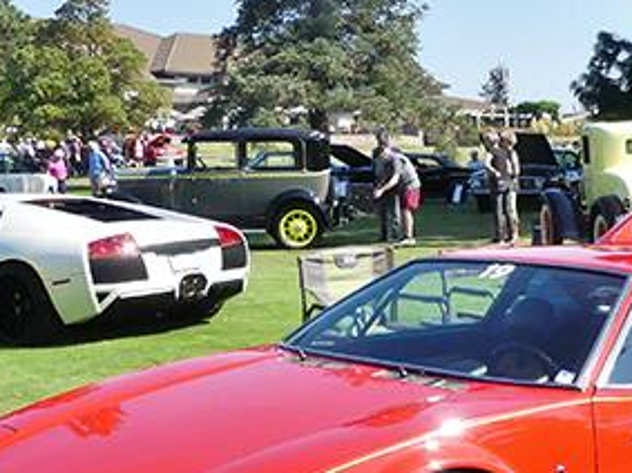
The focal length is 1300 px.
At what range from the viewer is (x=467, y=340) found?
4.57m

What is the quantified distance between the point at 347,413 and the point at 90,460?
2.57ft

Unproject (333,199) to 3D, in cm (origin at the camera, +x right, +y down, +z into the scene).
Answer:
(30, -58, 2110)

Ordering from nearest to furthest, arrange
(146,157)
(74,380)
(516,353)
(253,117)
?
(516,353) < (74,380) < (146,157) < (253,117)

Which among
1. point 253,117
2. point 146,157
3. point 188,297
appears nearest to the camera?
point 188,297

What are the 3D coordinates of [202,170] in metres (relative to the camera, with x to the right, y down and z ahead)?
(-1.64, -0.95, 19.67)

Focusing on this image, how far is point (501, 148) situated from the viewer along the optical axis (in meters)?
18.4

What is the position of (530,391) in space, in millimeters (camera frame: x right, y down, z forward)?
(671, 485, 4022)

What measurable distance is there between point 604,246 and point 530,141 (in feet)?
76.2

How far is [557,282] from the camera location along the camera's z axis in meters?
4.62

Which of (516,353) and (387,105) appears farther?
(387,105)

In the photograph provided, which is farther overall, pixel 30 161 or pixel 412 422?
pixel 30 161

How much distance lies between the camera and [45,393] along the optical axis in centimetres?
867

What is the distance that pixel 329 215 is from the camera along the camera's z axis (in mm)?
20167

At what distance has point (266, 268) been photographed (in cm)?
1645

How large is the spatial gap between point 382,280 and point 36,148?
48843 millimetres

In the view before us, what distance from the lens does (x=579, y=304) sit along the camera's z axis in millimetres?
4446

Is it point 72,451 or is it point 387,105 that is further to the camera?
point 387,105

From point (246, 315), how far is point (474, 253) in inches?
290

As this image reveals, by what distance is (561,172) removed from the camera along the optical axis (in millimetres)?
26460

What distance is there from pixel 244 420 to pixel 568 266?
1.38 meters

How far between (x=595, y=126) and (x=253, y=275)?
284 inches

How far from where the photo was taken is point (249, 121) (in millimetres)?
54154
